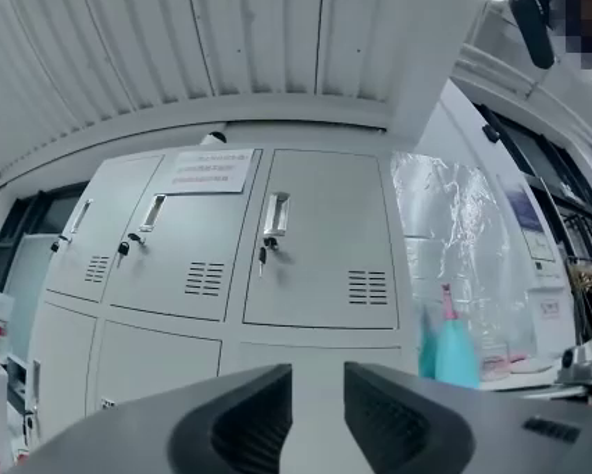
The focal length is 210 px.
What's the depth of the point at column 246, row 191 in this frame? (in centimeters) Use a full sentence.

Along the camera's viewing axis, the point at column 246, row 191 is 45.6 centimeters out.

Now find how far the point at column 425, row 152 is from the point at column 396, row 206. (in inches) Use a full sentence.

Going straight from the point at column 396, row 206 to the point at column 425, row 152 covers 46.5 inches.

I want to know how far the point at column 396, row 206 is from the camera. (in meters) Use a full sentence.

The point at column 396, row 206 appears at a camera distance of 0.428 meters.

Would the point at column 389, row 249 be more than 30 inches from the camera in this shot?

no

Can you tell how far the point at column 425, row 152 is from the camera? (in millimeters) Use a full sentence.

Seen from the camera, the point at column 425, row 152 lies at a depth of 1251 millimeters.

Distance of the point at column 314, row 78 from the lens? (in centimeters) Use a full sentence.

The point at column 314, row 78 appears at a camera distance of 126.9 centimeters.

